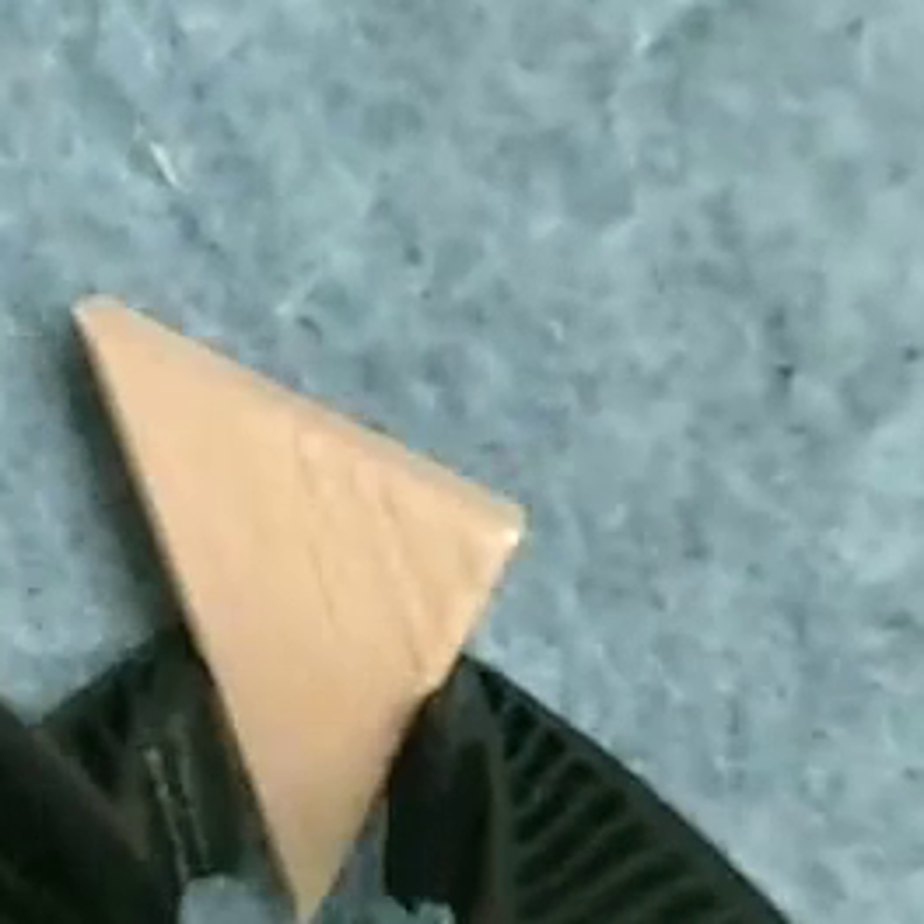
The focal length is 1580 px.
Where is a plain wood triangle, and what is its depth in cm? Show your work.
Position in the image: (334, 565)
Edge pixels: (187, 612), (495, 497)
Size in the image = √((495 − 187)² + (612 − 497)²) = 329 px
Actual size ≈ 2.4 cm
Distance = focal length × actual size ÷ size in the image = 1580 × 2.4 ÷ 329 = 11.5 cm
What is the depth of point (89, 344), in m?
0.116
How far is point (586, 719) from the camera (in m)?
0.125
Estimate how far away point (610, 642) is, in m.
0.123
